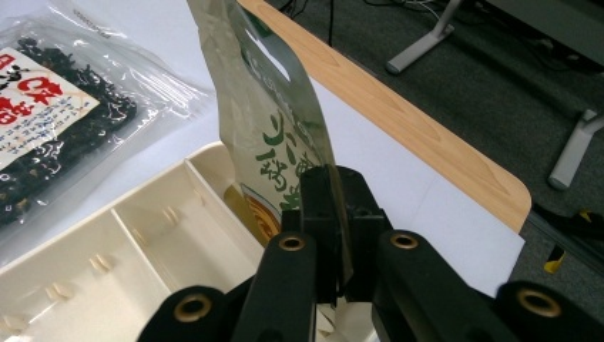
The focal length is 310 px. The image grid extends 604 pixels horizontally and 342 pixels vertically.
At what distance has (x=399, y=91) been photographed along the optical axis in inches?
51.62

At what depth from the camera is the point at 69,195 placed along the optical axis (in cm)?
22.0

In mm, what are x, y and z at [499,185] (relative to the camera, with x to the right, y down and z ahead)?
(201, 15, 313)

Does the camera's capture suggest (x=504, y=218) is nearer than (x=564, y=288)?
Yes

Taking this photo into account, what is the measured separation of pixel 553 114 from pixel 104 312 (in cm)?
175.7

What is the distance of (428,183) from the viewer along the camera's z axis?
0.281m

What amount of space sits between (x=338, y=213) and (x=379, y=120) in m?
0.271

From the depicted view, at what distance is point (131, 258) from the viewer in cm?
20.6

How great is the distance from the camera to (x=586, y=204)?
1.144 m

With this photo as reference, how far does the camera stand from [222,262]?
0.213 m

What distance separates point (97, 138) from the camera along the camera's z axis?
0.238m

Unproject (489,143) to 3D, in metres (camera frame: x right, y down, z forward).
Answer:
(0.754, -0.112, 1.237)

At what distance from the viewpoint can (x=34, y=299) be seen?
0.578ft

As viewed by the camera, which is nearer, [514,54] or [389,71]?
[389,71]

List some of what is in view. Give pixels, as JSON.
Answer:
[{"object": "green pouch", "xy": [275, 120]}]

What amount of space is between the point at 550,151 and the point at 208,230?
1505 millimetres

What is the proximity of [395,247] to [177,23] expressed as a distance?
0.354 meters

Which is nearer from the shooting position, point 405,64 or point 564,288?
point 564,288
